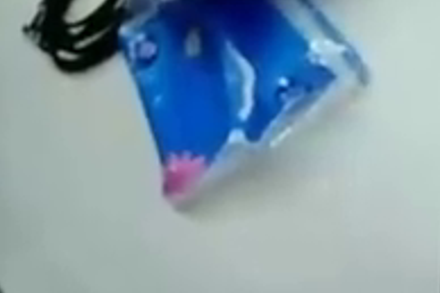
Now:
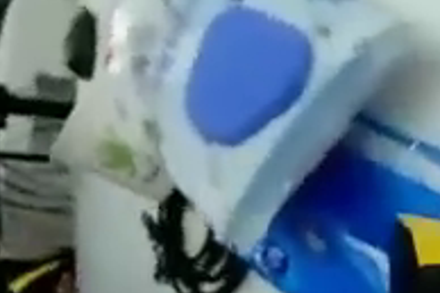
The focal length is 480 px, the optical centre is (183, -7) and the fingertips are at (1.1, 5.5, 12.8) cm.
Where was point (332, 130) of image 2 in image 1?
out of view
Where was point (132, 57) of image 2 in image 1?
out of view
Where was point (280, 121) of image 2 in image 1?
out of view
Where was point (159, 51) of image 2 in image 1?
out of view
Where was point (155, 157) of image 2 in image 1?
out of view
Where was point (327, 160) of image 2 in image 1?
out of view
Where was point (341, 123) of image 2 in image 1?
out of view
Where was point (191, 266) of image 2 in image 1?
[65, 30]
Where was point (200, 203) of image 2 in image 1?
out of view
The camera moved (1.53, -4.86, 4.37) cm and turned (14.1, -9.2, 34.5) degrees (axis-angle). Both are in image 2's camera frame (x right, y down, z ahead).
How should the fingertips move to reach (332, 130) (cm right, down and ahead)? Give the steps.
Same point in image 1: out of view, so can't triangulate
Depth by eye ≈ 16.4 cm
Right of the camera ≈ 5.4 cm
Down from the camera ≈ 5.0 cm
Offset = (right, down, depth) - fingertips = (5.4, 5.0, 16.4) - (1.1, 5.5, 12.8) = (4.3, -0.5, 3.6) cm
Would the fingertips close on that exact spot? no
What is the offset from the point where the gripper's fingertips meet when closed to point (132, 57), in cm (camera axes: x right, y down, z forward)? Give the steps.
Same point in image 1: out of view, so can't triangulate
Depth by eye ≈ 34.9 cm
Right of the camera = (x - centre x) × depth / focal length = (132 - 183) × 34.9 / 480 = -3.7 cm
Down from the camera = (y - centre y) × depth / focal length = (57 - (-7)) × 34.9 / 480 = 4.7 cm
Offset = (right, down, depth) - fingertips = (-3.7, 4.7, 34.9) - (1.1, 5.5, 12.8) = (-4.8, -0.8, 22.1) cm
Would the fingertips close on that exact spot? no
